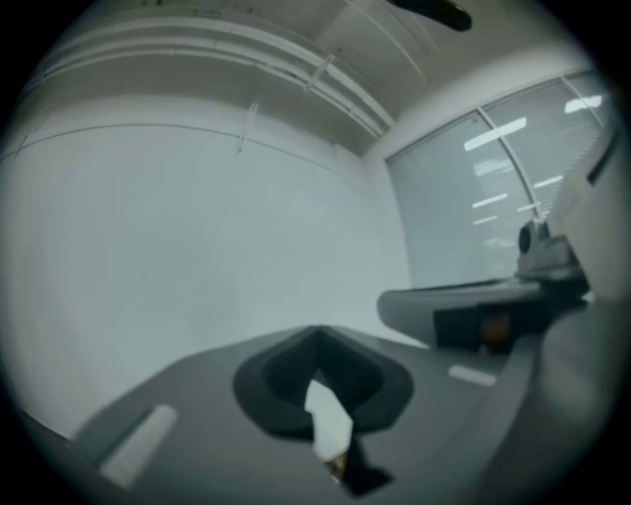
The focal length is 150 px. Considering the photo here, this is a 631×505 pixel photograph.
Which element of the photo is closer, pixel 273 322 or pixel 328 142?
pixel 273 322

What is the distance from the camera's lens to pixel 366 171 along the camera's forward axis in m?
1.574

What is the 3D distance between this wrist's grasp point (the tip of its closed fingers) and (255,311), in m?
0.701

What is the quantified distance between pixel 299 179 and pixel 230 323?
3.311 feet

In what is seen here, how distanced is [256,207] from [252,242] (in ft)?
0.687

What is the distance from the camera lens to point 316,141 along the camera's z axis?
130.1 cm

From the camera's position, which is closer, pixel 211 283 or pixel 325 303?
pixel 211 283

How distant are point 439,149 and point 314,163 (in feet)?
3.703

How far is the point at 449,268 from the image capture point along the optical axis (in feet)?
2.954

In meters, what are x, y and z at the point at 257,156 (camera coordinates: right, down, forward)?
(-0.395, -0.652, 0.862)

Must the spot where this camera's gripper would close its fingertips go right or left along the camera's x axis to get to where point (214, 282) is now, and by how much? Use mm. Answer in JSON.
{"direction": "left", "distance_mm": 484}

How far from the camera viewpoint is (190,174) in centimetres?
60.8

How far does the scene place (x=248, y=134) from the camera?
0.845 metres

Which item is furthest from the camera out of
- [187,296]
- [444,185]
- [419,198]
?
[419,198]

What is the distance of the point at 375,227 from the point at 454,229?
2.365 ft

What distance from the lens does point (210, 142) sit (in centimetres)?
68.5

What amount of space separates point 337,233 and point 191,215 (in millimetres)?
938

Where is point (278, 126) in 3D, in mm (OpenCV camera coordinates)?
(-334, -1115, 1059)

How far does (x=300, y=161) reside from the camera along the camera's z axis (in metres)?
1.063

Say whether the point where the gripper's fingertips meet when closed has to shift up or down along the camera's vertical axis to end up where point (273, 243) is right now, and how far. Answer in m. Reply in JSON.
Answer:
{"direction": "up", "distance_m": 0.108}

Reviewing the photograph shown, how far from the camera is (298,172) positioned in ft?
3.382

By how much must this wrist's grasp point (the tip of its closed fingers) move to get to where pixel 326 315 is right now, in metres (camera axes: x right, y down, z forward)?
(0.060, 0.351, 0.807)

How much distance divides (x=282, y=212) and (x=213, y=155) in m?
0.565

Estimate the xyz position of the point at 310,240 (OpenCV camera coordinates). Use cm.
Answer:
(-4.1, -8.2, 96.4)

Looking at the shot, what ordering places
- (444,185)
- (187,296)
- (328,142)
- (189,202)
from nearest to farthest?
(187,296), (189,202), (444,185), (328,142)

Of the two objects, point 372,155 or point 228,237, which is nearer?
point 228,237

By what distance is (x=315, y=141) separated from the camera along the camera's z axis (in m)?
1.291
